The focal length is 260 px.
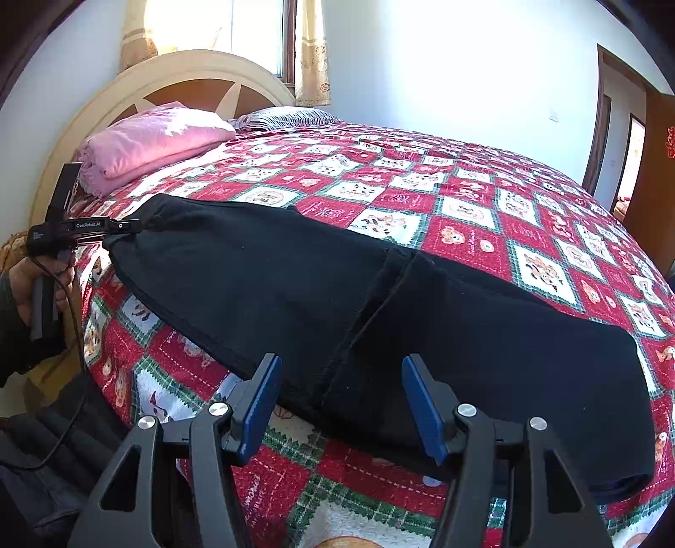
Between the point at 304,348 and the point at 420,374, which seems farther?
the point at 304,348

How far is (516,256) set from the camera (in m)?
0.235

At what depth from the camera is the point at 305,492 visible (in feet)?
0.348

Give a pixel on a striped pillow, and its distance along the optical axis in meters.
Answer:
(287,116), 1.152 meters

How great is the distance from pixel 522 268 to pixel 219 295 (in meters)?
0.285

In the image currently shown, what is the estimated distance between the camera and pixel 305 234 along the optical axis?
0.228m

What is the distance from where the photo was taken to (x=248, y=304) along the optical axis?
17.7 cm

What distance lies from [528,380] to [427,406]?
0.332 ft

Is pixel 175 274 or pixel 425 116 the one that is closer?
pixel 175 274

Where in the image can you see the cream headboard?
(190,72)

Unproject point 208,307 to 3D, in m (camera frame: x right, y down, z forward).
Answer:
(-0.099, 0.013, 0.177)

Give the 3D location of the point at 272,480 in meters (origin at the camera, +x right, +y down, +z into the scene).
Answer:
(-0.037, 0.104, 0.109)

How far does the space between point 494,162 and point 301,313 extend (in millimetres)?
894

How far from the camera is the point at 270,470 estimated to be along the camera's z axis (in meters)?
0.113

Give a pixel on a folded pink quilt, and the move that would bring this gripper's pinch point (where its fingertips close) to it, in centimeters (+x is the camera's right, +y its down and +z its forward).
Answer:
(156, 139), offset (-56.8, -50.1, 42.0)

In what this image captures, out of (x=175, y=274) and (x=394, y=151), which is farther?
(x=394, y=151)

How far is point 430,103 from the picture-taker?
5.704ft

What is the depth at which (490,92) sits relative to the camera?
1.428 meters

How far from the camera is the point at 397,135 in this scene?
0.987m

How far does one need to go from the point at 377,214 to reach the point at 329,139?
603mm
